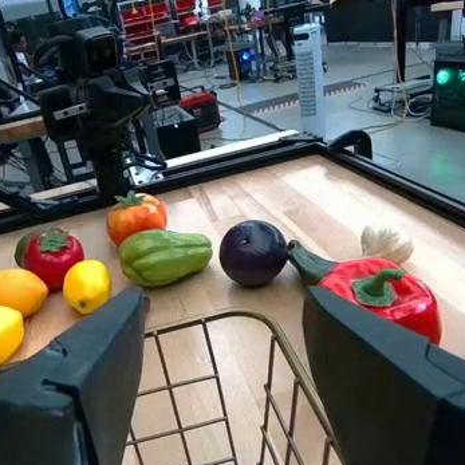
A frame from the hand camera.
Prompt: How far ahead along the tool axis is the dark fruit seen at column 252, row 253 from the TCP, in millimetres?
Response: Roughly 298 millimetres

Prompt: Is the gripper lined up with the green pepper to within 50 millimetres?
Response: No

Prompt: How far away from the fingertips is the garlic, in millimetres?
Response: Roughly 359 millimetres

